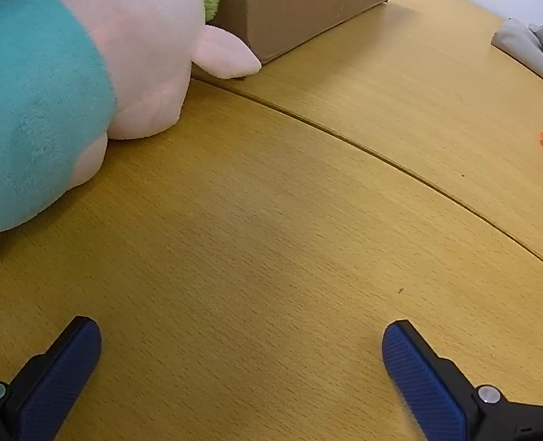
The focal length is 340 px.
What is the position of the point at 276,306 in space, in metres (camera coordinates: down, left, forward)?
(0.032, -0.002, 0.121)

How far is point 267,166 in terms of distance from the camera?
164mm

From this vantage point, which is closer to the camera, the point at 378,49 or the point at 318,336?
the point at 318,336

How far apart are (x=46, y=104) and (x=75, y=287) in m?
0.072

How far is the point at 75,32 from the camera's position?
0.090 metres

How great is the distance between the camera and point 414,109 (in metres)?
0.210

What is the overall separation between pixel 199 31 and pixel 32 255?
13.1 centimetres

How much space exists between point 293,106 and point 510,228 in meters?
0.148

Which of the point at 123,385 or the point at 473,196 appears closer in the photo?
the point at 123,385

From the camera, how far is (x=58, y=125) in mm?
95

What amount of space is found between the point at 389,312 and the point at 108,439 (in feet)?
0.368

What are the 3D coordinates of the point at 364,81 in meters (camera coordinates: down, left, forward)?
(-0.101, -0.070, 0.226)

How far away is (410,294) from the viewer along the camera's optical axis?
12.7 centimetres

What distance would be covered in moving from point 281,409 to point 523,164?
8.92 inches

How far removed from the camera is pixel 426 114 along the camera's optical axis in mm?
209

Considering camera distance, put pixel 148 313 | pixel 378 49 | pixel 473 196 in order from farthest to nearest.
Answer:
pixel 378 49, pixel 473 196, pixel 148 313

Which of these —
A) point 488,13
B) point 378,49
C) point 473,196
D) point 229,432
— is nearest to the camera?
point 229,432

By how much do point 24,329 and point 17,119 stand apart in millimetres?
82

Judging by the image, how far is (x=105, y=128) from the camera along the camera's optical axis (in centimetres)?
11.8

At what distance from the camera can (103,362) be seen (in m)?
0.101

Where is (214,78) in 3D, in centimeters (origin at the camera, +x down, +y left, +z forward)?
(-9.8, 3.7, 21.3)

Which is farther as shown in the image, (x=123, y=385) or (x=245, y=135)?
(x=245, y=135)

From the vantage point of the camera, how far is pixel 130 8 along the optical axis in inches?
4.11
